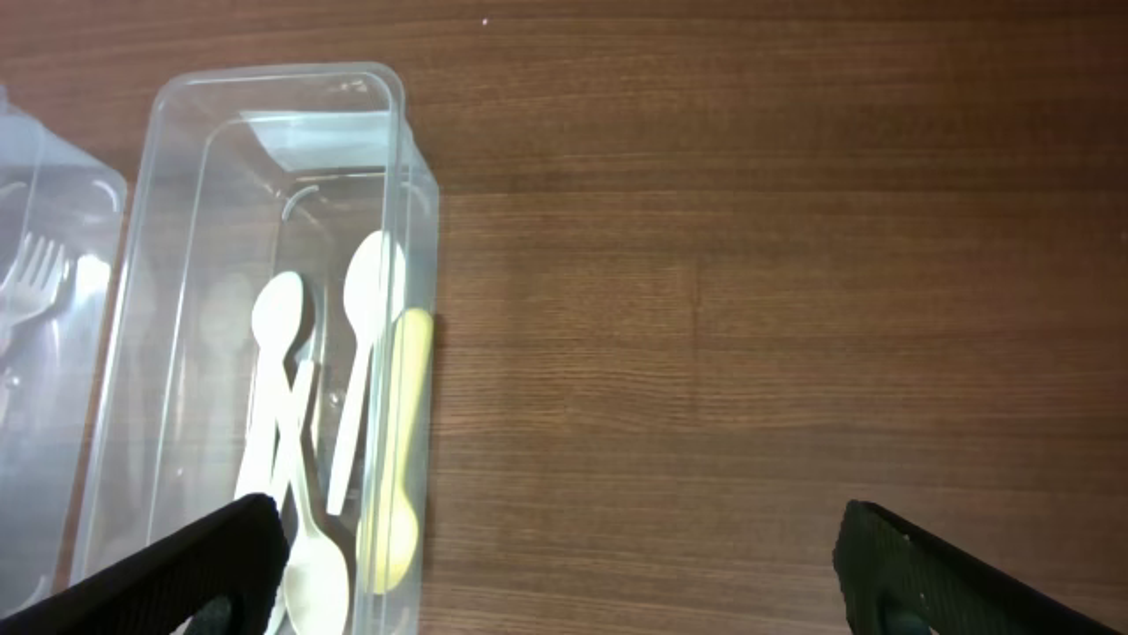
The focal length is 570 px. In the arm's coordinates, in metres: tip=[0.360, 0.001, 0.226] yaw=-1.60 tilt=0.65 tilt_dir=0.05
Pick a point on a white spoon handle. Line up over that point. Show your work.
White spoon handle: pixel (346, 429)
Spot straight below the gripper: (584, 469)
Gap right in the picture ≈ -0.142 m
Gap up in the picture ≈ 0.022 m
Picture right, in the arm's axes = (cos(yaw), sin(yaw)) = (cos(-1.60), sin(-1.60)) = (-0.029, -1.000)
Picture up, in the arm's axes = (-sin(yaw), cos(yaw)) = (1.000, -0.029)
Move = gap right * picture right + gap up * picture up = -0.142 * (-0.029, -1.000) + 0.022 * (1.000, -0.029) = (0.026, 0.141) m
New position = tip + move = (0.360, 0.001) + (0.026, 0.141) = (0.386, 0.142) m
Length of the move = sqrt(0.026^2 + 0.141^2) = 0.143 m
Lined up before the move (within 0.02 m)? 0.143 >= 0.02, so no
